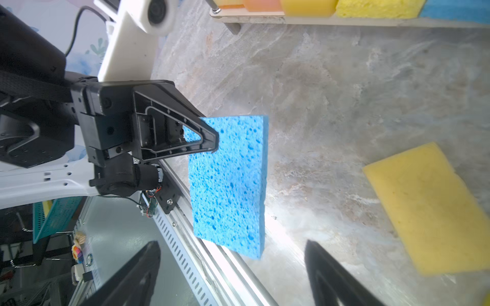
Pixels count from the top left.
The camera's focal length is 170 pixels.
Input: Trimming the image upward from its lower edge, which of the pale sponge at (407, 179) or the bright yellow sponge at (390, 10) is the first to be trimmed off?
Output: the pale sponge
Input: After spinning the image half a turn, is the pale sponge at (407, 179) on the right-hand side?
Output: no
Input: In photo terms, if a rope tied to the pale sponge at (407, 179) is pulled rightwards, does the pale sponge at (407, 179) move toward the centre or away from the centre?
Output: away from the centre
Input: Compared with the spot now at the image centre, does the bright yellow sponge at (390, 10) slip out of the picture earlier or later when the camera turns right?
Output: later
